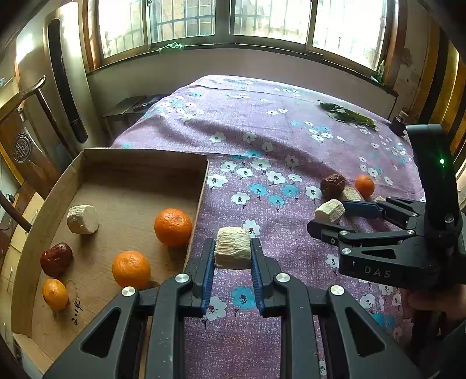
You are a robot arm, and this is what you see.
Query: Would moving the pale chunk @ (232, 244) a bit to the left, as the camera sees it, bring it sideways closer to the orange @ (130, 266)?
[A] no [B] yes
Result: B
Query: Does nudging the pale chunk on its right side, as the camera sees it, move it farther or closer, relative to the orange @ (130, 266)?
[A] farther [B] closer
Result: B
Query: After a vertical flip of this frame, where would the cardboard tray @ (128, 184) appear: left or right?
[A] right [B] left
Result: B
